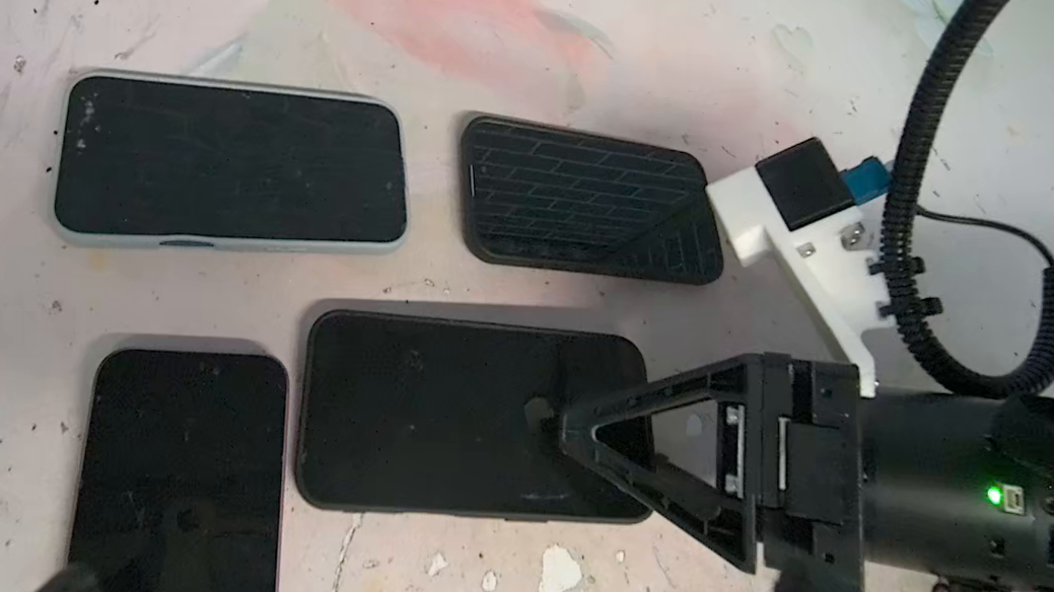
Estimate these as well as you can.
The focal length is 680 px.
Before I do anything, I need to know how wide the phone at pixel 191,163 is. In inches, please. Close to 2.9 in.
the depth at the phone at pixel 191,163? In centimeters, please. The phone at pixel 191,163 sits about 29.7 cm away.
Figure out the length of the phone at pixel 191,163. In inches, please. Looks like 5.8 in.
